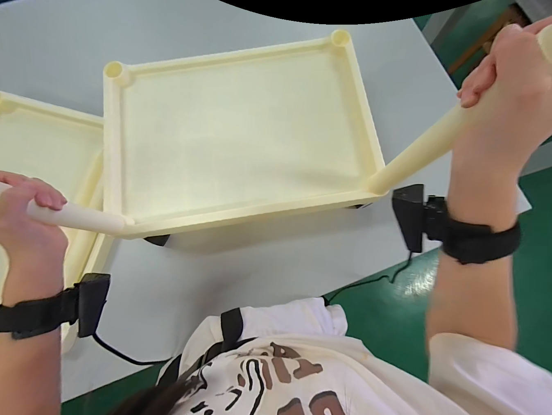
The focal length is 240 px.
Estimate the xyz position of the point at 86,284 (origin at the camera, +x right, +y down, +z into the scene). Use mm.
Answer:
(-227, 93, 288)

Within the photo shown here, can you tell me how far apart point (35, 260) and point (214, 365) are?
0.693ft

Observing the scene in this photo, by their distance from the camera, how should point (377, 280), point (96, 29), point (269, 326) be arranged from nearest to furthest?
point (269, 326) → point (377, 280) → point (96, 29)

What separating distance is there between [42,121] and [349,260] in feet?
2.547

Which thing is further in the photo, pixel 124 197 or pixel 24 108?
pixel 24 108

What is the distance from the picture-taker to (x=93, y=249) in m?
0.484

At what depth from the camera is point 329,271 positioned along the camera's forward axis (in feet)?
1.681

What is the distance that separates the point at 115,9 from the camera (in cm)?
91.9

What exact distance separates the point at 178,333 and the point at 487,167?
531mm

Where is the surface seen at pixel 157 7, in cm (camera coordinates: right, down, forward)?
(-50.6, -85.6, 102.9)

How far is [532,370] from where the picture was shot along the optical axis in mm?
206

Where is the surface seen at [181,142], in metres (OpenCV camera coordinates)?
(-0.173, -0.118, 0.440)

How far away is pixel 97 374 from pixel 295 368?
505mm

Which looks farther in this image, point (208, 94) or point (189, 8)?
point (189, 8)

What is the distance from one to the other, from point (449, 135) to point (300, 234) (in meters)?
0.347

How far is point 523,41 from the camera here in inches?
5.30

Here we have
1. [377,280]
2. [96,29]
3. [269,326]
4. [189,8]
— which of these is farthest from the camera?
[189,8]

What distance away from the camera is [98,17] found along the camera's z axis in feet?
2.897

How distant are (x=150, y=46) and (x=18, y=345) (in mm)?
1249

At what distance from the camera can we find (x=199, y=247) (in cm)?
51.7

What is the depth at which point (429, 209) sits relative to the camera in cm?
23.1

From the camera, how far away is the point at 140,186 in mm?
427

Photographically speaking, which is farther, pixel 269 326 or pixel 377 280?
pixel 377 280
